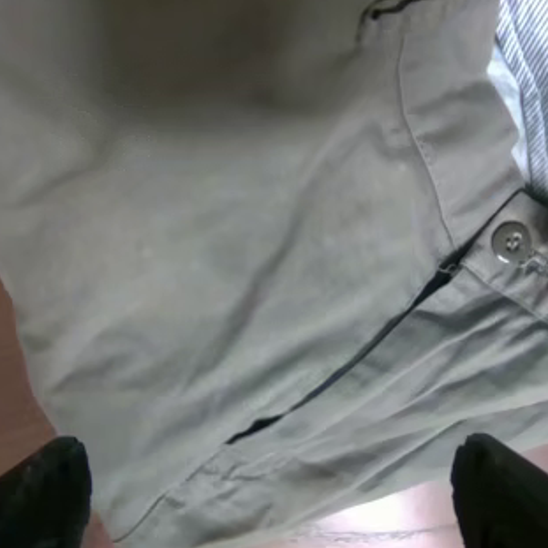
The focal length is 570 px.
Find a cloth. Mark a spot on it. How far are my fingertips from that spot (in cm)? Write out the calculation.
Where the fingertips would meet: pixel (267, 466), depth: about 9.5 cm
Cloth: pixel (224, 118), depth: about 18.3 cm
Forward = object depth - fingertip depth = 18.3 - 9.5 = 8.8 cm
Right of the fingertips: about -1.5 cm
Down from the fingertips: about -8.0 cm
Straight-line distance = sqrt(forward^2 + right^2 + down^2) = sqrt(8.8^2 + (-1.5)^2 + (-8.0)^2) = 12.0 cm
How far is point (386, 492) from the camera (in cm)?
25.1
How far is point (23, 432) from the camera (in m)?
0.271
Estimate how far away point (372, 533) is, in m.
0.286
